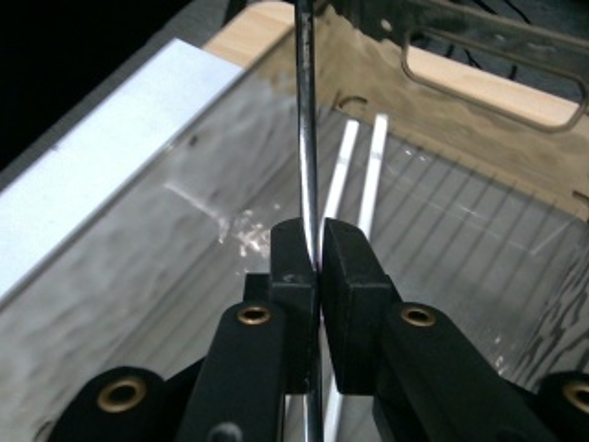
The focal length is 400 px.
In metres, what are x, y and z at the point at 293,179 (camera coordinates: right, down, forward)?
(-0.001, -0.024, 0.228)

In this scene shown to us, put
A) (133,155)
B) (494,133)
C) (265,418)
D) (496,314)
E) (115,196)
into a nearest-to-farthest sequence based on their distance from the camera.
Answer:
(265,418) → (115,196) → (496,314) → (494,133) → (133,155)

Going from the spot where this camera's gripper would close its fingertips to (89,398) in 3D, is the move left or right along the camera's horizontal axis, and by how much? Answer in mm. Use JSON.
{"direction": "left", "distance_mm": 31}

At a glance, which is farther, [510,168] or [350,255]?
[510,168]

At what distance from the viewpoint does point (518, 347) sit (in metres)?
0.177

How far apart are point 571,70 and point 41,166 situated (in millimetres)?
291

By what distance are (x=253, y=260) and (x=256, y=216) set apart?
2.6 cm

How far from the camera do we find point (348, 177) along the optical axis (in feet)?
0.738

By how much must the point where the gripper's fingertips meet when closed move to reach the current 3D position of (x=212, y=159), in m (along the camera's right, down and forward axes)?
(-0.040, -0.035, 0.068)

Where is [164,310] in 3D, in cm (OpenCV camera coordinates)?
(-6.5, 4.5, 19.7)

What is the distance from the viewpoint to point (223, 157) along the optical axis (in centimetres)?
18.7

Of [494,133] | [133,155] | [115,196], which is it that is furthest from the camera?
[133,155]

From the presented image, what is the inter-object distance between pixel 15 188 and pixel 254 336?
10.05 inches

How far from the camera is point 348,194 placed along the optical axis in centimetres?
22.0

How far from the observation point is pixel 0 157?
0.907 m

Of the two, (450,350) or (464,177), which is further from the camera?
(464,177)

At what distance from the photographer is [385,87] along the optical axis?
23.4 centimetres

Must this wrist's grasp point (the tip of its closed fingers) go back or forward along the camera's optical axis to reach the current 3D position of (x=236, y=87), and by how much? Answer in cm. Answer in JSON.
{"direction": "forward", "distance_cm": 5.8}

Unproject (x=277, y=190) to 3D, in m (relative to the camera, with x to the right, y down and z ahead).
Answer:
(-0.010, -0.017, 0.225)

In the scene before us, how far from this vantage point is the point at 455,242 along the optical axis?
20.2cm

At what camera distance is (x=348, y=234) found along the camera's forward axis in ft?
0.302

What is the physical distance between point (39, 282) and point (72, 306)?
2.3cm

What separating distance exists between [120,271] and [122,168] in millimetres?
102

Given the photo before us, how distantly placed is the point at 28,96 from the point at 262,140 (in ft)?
3.102

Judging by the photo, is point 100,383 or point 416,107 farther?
point 416,107

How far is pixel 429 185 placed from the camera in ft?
0.717

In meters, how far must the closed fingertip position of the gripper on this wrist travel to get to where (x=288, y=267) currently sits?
0.034
